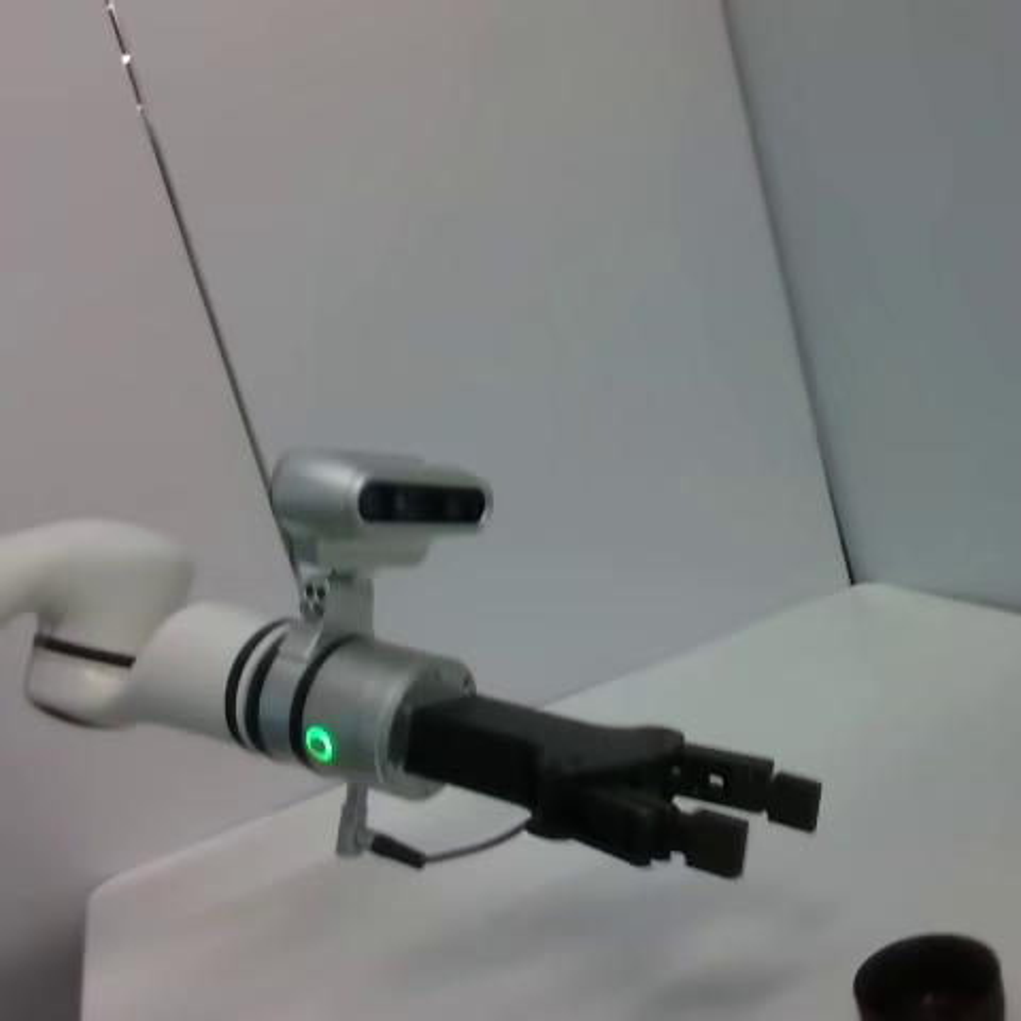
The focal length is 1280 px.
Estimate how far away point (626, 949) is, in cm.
56.6
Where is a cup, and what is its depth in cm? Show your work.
Location: (926, 981)
Edge pixels: (856, 977), (1000, 977)
Span in the image = 1000 - 856 = 144 px
True span ~ 5.0 cm
Distance from the camera = focal length * true span / span in the image = 1280 * 5.0 / 144 = 44.4 cm
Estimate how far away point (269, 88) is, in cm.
81.5
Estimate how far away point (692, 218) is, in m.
0.941
